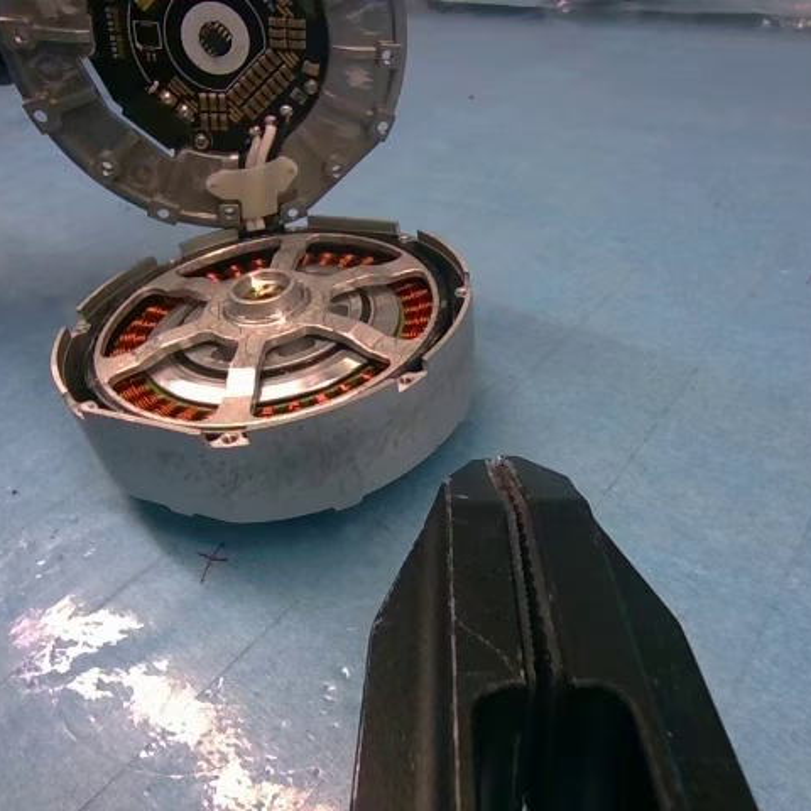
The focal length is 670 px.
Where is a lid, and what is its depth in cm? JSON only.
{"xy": [218, 114], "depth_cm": 17.6}
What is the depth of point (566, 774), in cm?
6.1
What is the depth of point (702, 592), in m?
0.129
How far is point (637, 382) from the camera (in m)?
0.179
